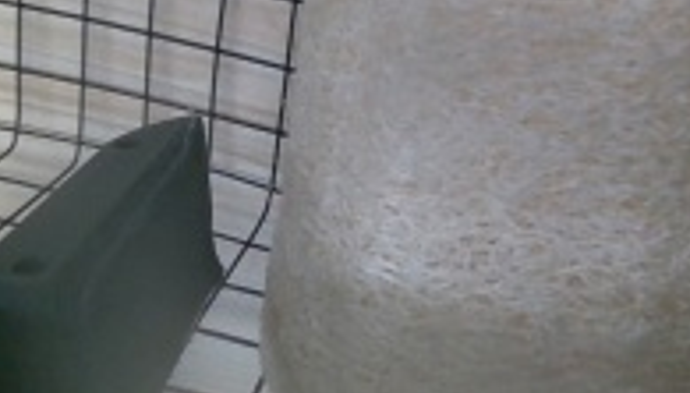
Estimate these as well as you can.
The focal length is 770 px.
Input: From the camera, how far is the loofah sponge near (529, 168)?
Output: About 0.080 m.
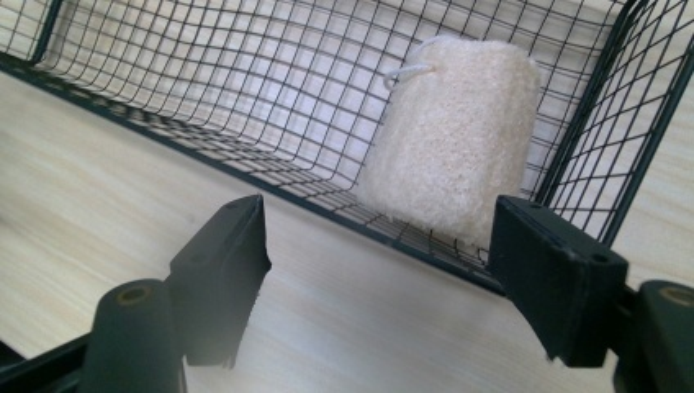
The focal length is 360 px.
Input: From the camera, how far is the point at (378, 48)?
Output: About 0.208 m.
